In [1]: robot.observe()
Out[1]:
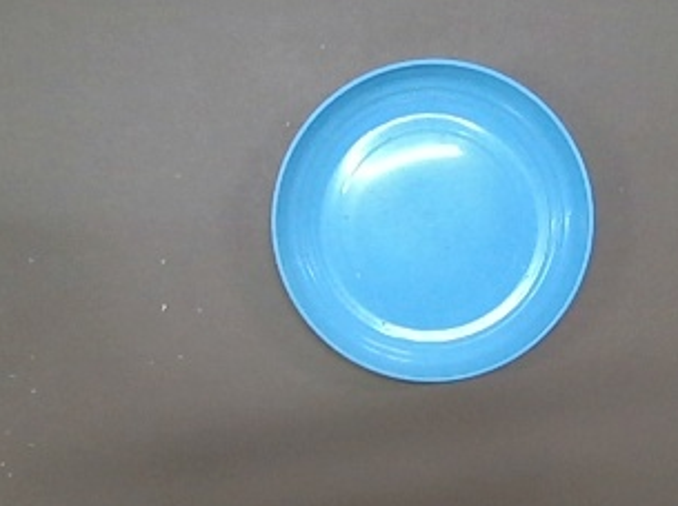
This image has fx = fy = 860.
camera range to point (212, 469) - 56.3 centimetres.
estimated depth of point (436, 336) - 54.9 centimetres.
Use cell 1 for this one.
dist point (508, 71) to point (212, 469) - 32.1 centimetres.
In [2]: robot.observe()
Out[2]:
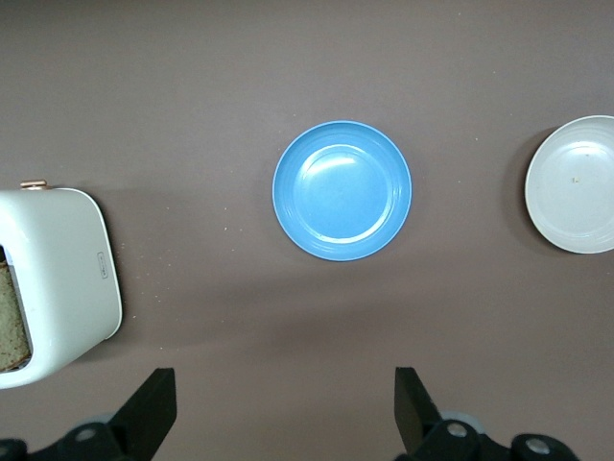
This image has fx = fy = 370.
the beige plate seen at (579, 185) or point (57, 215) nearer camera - Point (57, 215).
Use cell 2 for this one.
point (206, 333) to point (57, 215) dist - 26.3 centimetres.
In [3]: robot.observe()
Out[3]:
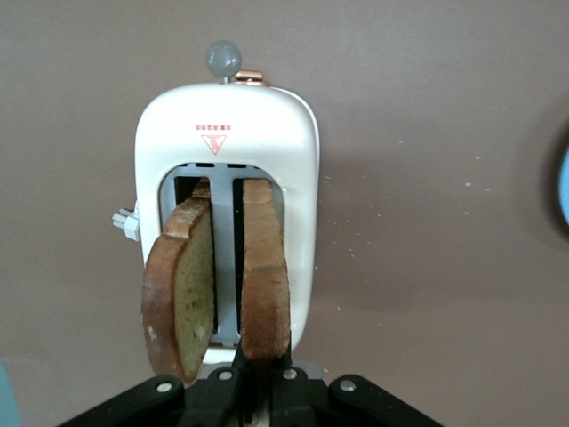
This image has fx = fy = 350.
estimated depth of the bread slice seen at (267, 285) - 12.4 centimetres.
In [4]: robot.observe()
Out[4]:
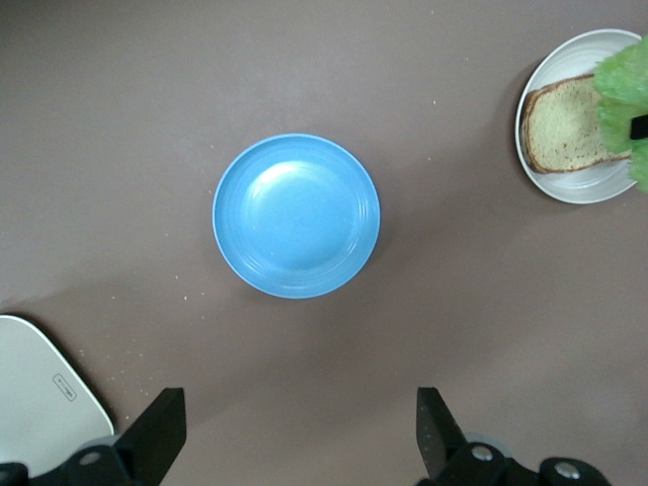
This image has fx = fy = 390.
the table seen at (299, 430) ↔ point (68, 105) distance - 51.2 centimetres.
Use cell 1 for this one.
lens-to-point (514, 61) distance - 55.1 centimetres.
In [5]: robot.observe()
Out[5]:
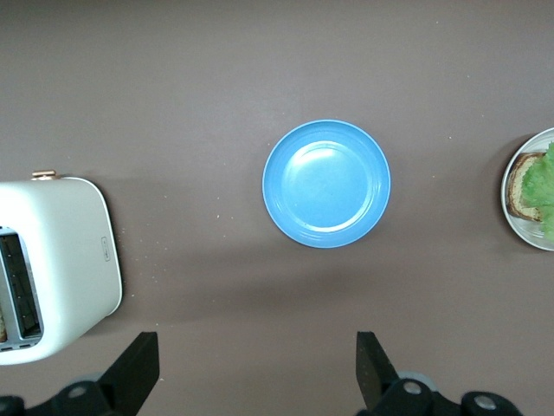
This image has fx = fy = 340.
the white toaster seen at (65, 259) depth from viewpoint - 41.6 centimetres.
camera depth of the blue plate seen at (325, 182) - 53.5 centimetres.
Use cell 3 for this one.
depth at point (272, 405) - 9.6 centimetres.
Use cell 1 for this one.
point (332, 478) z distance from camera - 56.2 centimetres.
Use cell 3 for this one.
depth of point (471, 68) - 34.8 centimetres.
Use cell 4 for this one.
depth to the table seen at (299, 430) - 56.7 centimetres.
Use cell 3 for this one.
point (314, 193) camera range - 24.1 centimetres.
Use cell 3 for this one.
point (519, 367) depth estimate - 45.5 centimetres.
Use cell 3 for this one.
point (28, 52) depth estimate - 36.7 centimetres.
